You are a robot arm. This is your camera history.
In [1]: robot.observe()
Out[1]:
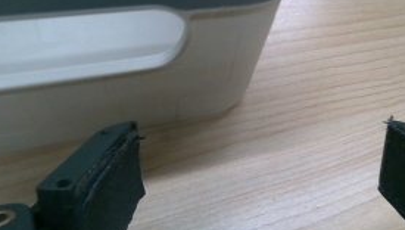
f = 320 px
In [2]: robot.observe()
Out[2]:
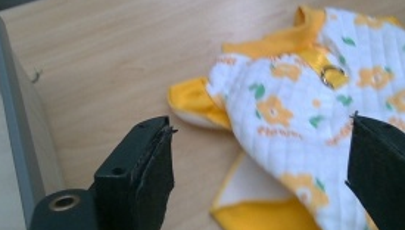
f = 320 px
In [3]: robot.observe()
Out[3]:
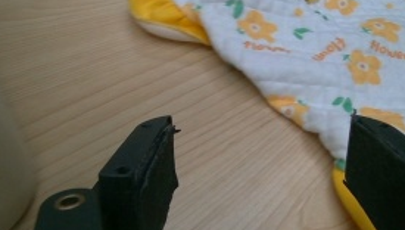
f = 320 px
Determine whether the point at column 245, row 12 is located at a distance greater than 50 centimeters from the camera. No
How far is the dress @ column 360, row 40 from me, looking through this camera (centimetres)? 21.7 centimeters
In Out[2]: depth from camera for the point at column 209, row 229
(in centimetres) 20.5 centimeters
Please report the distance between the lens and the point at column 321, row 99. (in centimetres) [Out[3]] 19.0 centimeters
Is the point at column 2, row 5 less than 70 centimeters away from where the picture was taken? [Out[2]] No
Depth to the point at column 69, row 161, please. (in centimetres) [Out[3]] 16.9 centimeters
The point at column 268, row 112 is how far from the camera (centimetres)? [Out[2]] 22.9 centimeters
